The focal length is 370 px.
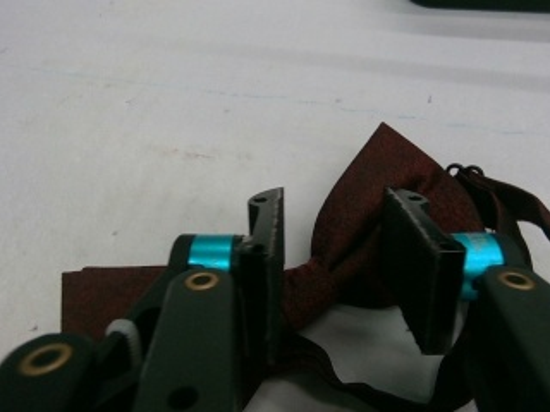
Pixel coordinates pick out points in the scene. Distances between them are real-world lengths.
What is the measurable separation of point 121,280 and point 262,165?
6.6 cm

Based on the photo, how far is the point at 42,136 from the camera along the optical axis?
18.0cm

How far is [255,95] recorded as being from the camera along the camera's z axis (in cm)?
17.2

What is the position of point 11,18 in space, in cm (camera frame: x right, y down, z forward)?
(-17.6, -12.6, 25.9)

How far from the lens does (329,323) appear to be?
0.325ft

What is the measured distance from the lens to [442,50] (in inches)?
6.64

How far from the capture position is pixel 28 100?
0.654ft

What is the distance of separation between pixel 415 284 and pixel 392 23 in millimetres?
159

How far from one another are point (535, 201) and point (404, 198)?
3.8 centimetres

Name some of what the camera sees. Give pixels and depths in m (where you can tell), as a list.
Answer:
- bow tie [361, 224]
- thin dark strap [547, 220]: 0.097 m

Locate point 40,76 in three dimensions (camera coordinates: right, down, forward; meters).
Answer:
(-0.128, -0.071, 0.211)

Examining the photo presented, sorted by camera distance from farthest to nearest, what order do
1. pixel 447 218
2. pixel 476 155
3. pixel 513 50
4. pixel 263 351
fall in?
1. pixel 513 50
2. pixel 476 155
3. pixel 447 218
4. pixel 263 351

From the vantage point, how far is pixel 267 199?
0.093m

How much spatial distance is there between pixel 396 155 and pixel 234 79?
101mm

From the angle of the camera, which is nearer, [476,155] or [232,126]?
[476,155]

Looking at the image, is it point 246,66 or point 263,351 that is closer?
point 263,351

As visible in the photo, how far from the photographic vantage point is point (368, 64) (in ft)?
0.562

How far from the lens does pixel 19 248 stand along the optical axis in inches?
5.67
